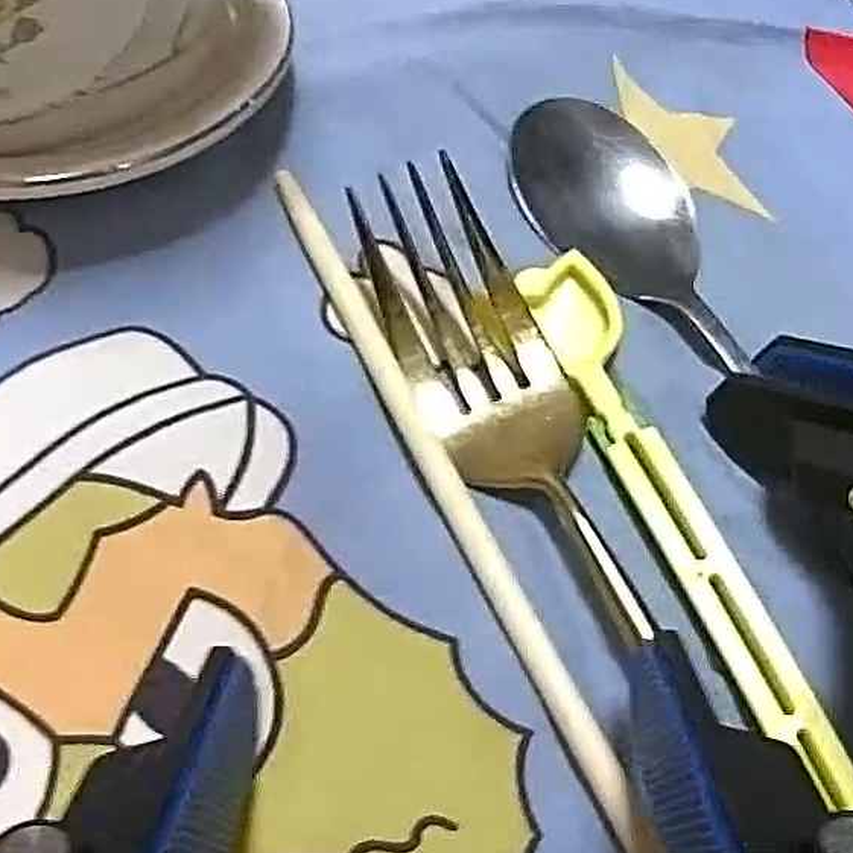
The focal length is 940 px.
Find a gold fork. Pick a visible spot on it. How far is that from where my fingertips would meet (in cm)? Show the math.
Where the fingertips would meet: pixel (448, 678), depth ≈ 13.1 cm
Gold fork: pixel (493, 394), depth ≈ 16.3 cm
Ahead = object depth - fingertip depth = 16.3 - 13.1 = 3.2 cm
Right of the fingertips ≈ 0.8 cm
Down from the fingertips ≈ -4.2 cm
Straight-line distance = √(ahead² + right² + down²) = √(3.2² + 0.8² + (-4.2)²) = 5.3 cm
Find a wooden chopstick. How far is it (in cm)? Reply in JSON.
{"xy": [586, 744], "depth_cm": 13.4}
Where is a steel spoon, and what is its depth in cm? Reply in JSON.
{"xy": [595, 187], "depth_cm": 19.2}
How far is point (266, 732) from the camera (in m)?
0.128
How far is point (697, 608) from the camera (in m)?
0.147
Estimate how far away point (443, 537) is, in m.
0.150
